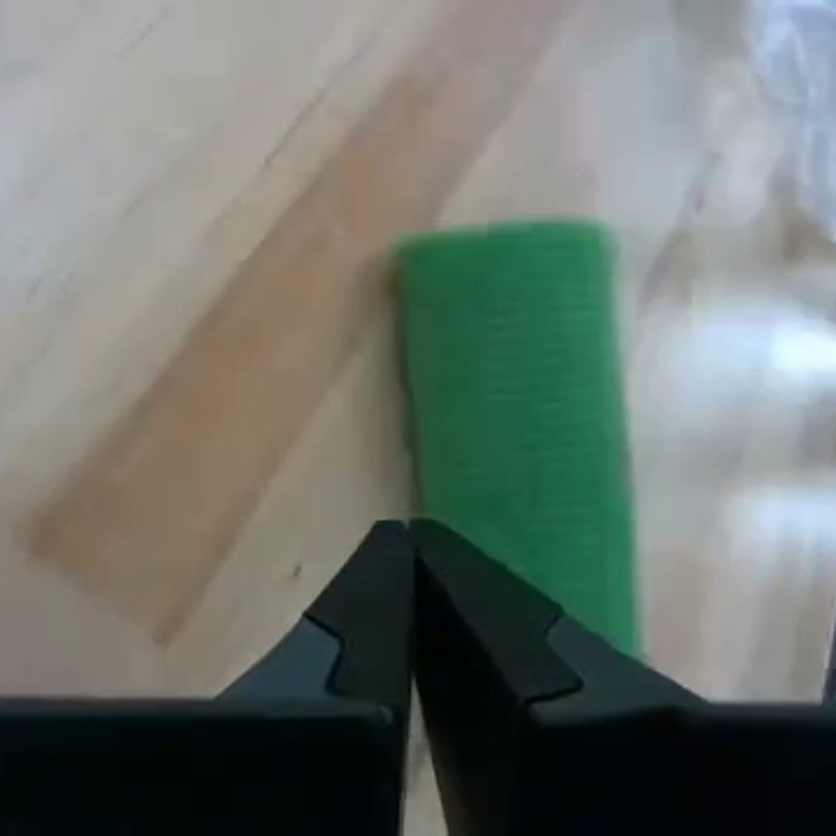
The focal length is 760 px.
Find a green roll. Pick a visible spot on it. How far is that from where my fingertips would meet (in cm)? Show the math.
Where the fingertips would meet: at (414, 556), depth ~ 11.0 cm
Green roll: at (507, 286), depth ~ 15.0 cm
Forward = object depth - fingertip depth = 15.0 - 11.0 = 4.0 cm
Right of the fingertips ~ 2.2 cm
Down from the fingertips ~ -4.6 cm
Straight-line distance = sqrt(forward**2 + right**2 + down**2) = sqrt(4.0**2 + 2.2**2 + (-4.6)**2) = 6.5 cm
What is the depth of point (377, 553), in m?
0.09
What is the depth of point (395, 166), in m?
0.17
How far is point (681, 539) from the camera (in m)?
0.26
